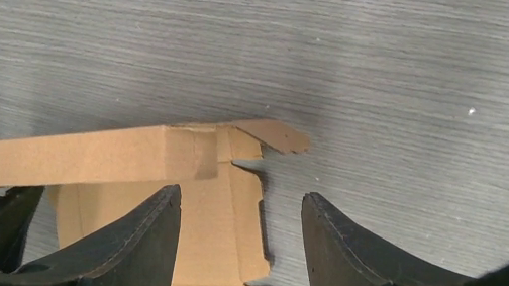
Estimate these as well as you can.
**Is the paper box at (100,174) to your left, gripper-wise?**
Yes.

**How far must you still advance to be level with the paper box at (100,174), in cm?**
Approx. 2.5 centimetres.

